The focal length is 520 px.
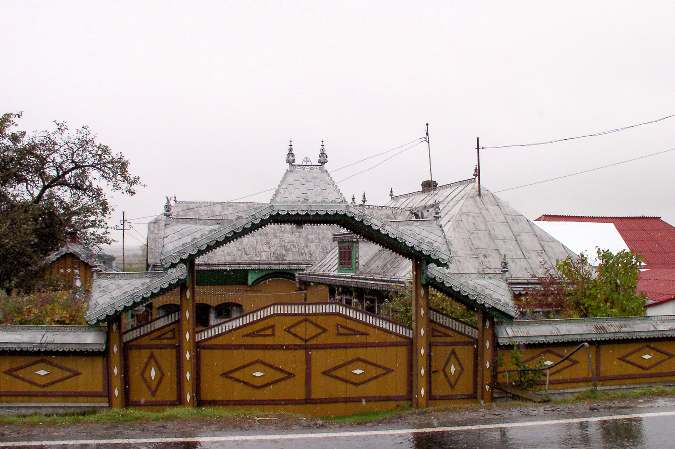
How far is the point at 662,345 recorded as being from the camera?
12.5 metres

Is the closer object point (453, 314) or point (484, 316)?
point (484, 316)

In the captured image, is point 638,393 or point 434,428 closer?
point 434,428

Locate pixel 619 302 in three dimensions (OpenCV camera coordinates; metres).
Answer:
(7.19, 1.98, 13.14)

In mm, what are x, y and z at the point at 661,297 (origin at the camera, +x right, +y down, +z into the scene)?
(12893, 2892, 20500)

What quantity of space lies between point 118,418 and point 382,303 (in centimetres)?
1113

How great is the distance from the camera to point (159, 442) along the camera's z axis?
8508mm

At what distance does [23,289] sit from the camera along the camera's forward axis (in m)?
22.4

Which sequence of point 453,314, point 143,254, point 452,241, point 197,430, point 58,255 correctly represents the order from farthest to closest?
point 143,254 > point 58,255 > point 452,241 > point 453,314 > point 197,430

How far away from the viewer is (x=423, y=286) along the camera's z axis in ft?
37.8

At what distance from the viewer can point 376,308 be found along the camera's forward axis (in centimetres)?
1998

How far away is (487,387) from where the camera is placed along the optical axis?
11633 mm

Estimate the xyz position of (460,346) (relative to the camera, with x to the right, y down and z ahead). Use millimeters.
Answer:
(2808, 2793, 11773)

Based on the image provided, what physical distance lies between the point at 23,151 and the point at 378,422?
21.6 metres

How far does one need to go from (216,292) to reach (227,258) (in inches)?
104

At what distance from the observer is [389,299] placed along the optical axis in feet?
61.3

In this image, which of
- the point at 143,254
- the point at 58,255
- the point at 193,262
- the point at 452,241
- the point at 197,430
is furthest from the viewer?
the point at 143,254

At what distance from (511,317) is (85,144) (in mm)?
22834

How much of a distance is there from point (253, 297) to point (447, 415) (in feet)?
61.6

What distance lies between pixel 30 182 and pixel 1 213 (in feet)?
11.7

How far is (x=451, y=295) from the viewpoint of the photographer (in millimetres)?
11594

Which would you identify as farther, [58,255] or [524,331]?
[58,255]

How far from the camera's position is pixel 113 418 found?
10008mm
